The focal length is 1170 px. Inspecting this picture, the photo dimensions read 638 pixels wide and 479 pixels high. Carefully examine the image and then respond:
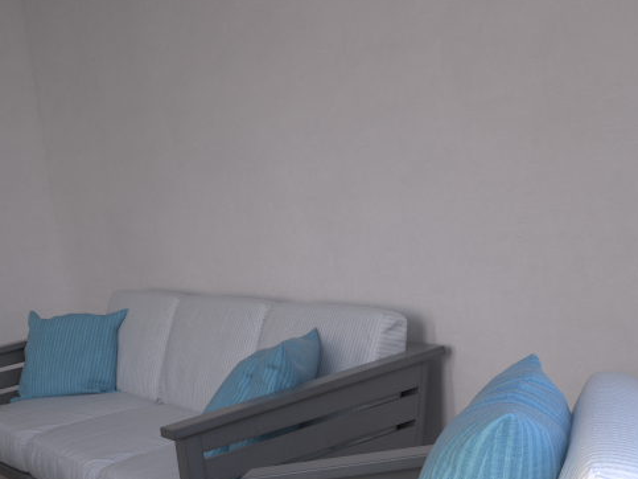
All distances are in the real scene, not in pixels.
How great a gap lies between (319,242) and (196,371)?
625mm

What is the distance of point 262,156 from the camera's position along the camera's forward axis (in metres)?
3.96

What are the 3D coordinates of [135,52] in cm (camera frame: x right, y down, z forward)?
(-71, -72, 473)

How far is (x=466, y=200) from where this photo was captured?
3038 millimetres

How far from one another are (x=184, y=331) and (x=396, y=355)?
1.19 meters

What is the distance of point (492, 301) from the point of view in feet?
9.84

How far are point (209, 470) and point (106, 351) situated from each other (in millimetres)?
1800

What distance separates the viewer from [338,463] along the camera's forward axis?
2.18 metres

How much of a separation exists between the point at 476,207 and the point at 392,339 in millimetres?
426

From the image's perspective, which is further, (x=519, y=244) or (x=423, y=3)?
(x=423, y=3)

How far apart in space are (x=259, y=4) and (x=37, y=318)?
1.61 metres

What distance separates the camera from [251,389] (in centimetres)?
302

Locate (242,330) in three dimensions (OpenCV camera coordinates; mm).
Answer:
(-243, 289, 3751)

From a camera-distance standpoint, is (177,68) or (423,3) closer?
(423,3)

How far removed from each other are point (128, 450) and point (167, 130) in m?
1.49

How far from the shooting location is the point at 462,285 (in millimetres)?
3097

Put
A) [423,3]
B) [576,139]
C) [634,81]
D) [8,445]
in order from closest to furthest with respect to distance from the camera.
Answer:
[634,81], [576,139], [423,3], [8,445]

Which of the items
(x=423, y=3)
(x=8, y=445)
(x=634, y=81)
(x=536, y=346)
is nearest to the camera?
(x=634, y=81)

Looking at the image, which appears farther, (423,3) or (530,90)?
(423,3)

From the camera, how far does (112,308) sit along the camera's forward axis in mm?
4734

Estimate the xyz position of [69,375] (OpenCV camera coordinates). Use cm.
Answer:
(-94, 51, 447)

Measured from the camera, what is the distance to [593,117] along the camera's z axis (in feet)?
8.55

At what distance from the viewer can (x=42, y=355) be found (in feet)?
14.9
